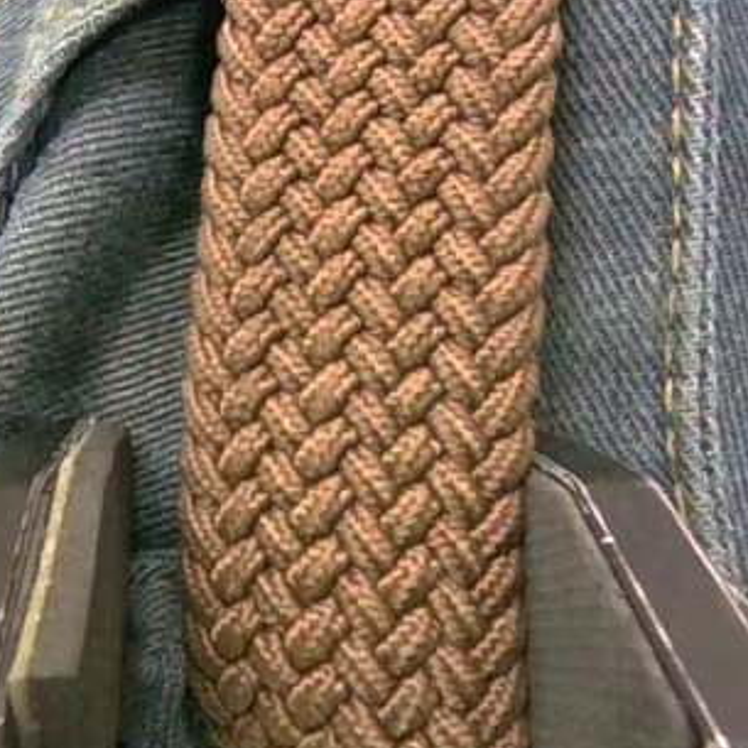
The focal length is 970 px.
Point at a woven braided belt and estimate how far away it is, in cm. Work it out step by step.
Position in the image: (369, 312)
Endpoints: (189, 366), (535, 372)
Size in pixels = sqrt((535 - 189)^2 + (372 - 366)^2) = 346 px
True size ≈ 3.1 cm
Distance from the camera = focal length * true size / size in pixels = 970 * 3.1 / 346 = 8.7 cm
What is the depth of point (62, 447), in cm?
8.9
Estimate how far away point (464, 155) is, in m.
0.086
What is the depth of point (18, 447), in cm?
9.0
